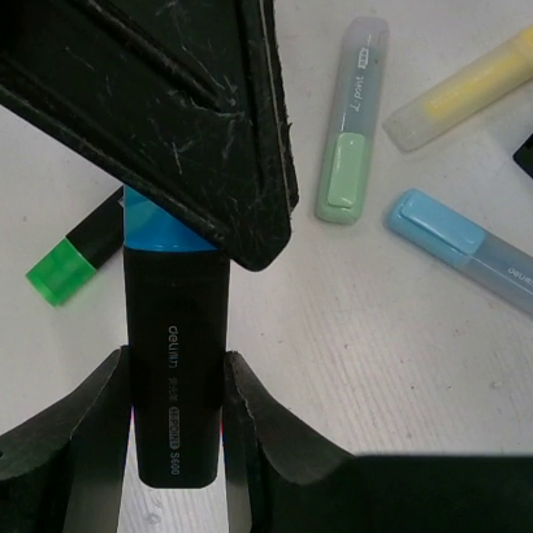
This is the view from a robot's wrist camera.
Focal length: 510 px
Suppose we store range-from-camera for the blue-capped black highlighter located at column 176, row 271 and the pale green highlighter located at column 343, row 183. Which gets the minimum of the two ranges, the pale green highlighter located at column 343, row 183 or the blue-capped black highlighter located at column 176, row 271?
the blue-capped black highlighter

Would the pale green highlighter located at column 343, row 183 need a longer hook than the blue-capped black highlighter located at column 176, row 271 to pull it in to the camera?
yes

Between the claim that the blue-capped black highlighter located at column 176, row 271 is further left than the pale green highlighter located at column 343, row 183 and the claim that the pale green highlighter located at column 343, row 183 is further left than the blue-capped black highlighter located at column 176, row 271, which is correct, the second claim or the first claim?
the first claim

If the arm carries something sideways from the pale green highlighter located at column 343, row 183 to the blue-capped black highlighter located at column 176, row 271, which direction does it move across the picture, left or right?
left

